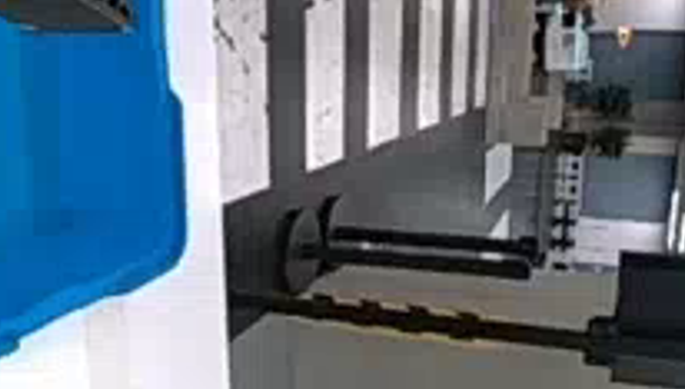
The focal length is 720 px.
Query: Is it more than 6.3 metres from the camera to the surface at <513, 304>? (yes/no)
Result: No.
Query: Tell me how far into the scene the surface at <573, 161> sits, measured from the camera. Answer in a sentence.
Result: The surface at <573, 161> lies at roughly 12.27 metres from the camera.
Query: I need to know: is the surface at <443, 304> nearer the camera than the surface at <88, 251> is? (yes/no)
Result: No.
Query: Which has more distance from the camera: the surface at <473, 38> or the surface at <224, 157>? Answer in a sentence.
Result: Of the pair the surface at <224, 157> and the surface at <473, 38>, the one farther out is the surface at <473, 38>.
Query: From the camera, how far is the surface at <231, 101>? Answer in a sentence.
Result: In this image, the depth of the surface at <231, 101> is roughly 2.26 metres.
